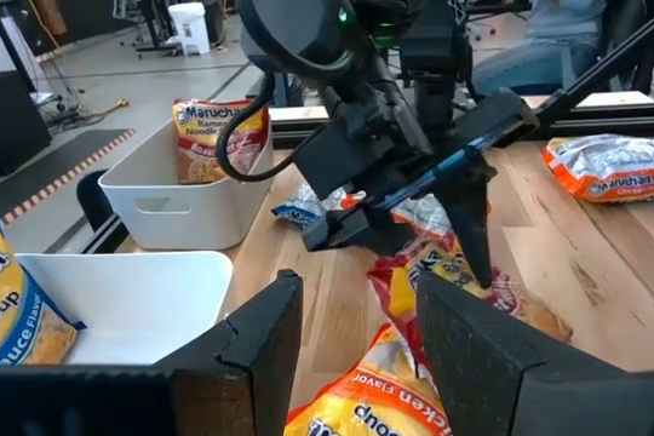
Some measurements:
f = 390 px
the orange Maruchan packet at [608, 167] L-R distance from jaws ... 0.278 m to the right.
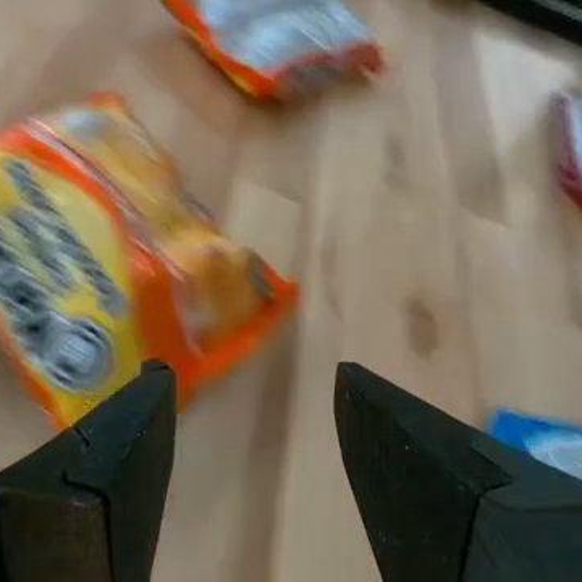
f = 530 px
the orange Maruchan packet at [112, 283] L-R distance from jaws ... 0.046 m to the left.
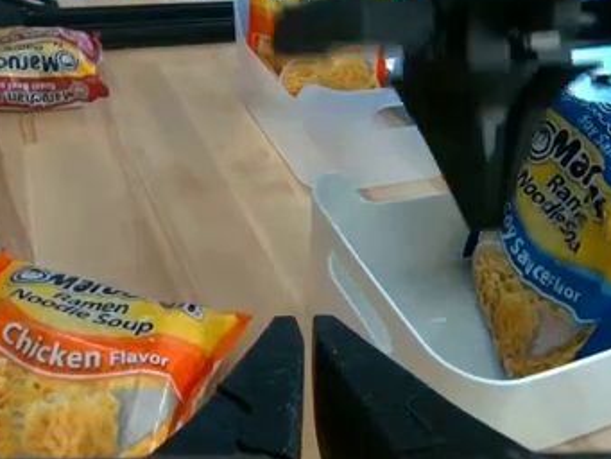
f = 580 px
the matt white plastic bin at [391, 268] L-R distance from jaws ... 0.069 m to the right.
